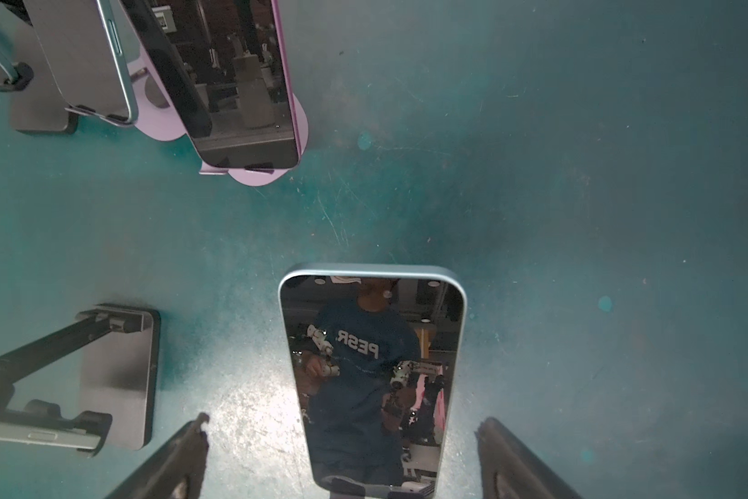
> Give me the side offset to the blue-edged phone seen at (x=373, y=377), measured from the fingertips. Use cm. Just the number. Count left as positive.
-1.4
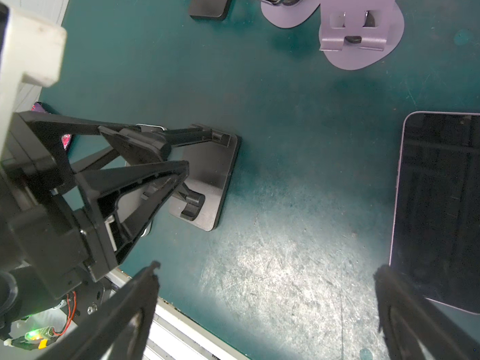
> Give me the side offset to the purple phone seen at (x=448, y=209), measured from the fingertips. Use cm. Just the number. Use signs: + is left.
-15.3
